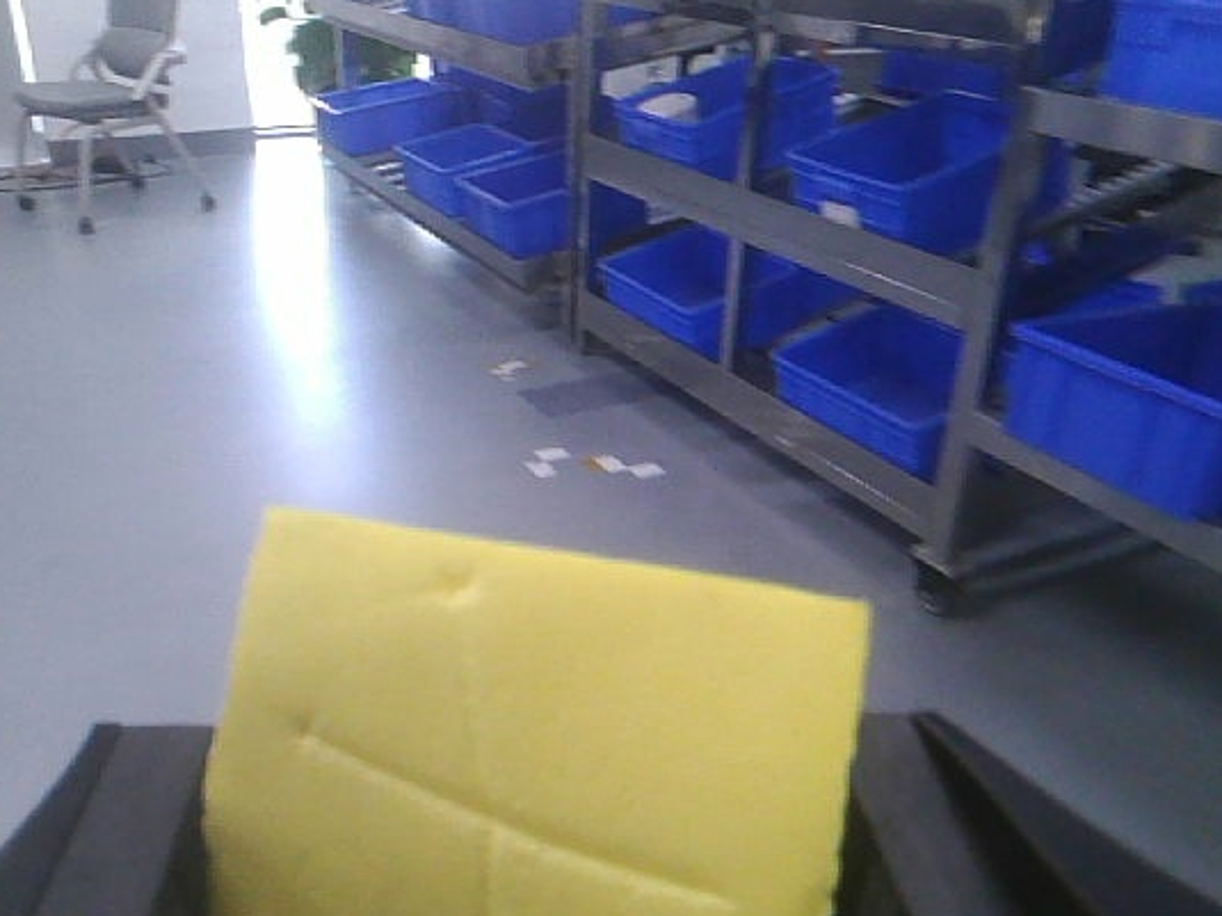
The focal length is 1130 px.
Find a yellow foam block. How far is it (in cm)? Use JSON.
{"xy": [528, 786], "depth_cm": 9.0}
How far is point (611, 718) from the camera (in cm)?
9.1
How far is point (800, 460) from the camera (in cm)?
218.8
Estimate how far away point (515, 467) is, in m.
2.388
